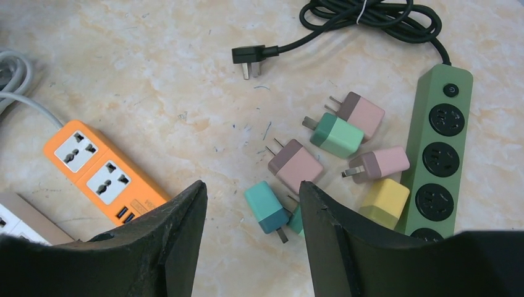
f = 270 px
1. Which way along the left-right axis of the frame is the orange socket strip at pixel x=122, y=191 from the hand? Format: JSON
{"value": "left"}
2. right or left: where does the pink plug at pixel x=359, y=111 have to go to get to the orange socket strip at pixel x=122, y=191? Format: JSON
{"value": "left"}
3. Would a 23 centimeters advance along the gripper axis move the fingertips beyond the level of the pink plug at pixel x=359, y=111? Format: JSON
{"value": true}
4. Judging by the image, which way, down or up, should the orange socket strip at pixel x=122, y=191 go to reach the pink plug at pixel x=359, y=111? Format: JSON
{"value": "up"}
